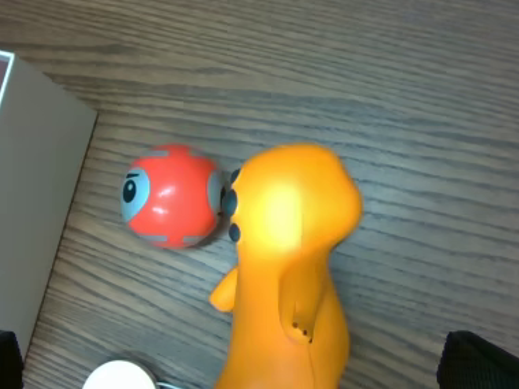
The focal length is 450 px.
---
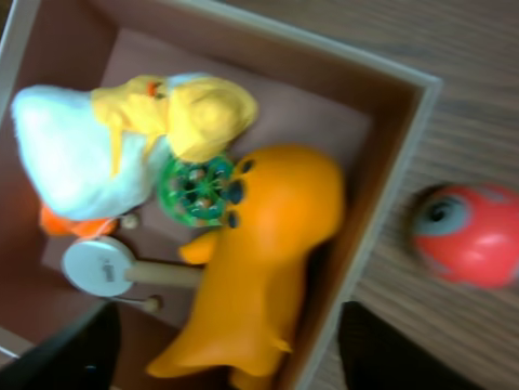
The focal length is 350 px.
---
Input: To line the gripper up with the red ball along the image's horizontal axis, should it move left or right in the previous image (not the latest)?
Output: left
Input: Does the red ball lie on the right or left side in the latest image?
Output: right
